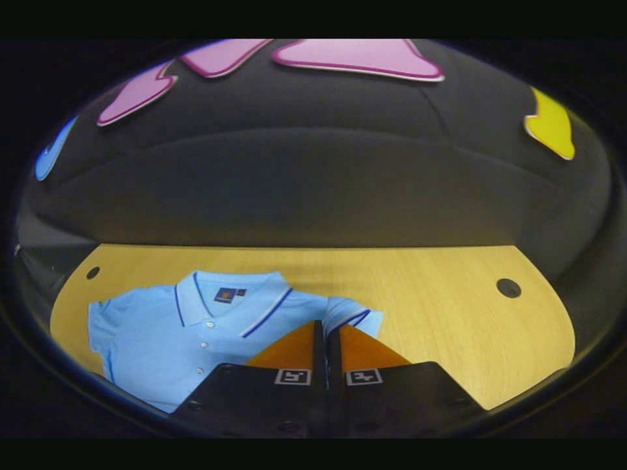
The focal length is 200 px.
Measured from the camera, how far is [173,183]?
21.2 centimetres

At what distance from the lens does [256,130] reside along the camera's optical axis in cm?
16.5

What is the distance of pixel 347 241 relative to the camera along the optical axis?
31.5 centimetres

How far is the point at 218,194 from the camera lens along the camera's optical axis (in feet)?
0.78

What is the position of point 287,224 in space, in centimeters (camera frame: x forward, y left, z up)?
(29.0, 3.8, 1.7)

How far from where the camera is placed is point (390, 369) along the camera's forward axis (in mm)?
60

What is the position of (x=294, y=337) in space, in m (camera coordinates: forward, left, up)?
(0.107, 0.013, -0.072)

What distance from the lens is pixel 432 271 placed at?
285mm

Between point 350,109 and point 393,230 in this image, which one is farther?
point 393,230

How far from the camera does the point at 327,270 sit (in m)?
0.31

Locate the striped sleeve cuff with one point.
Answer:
[356,316]

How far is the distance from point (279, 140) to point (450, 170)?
0.20 m

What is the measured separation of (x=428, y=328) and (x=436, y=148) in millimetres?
250

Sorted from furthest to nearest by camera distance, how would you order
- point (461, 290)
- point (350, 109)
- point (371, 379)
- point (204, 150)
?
point (461, 290) → point (204, 150) → point (350, 109) → point (371, 379)

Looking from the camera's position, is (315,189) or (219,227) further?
(219,227)

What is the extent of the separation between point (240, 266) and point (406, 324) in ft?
0.92

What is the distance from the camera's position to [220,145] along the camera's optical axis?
6.92 inches

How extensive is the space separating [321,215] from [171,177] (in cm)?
22.9
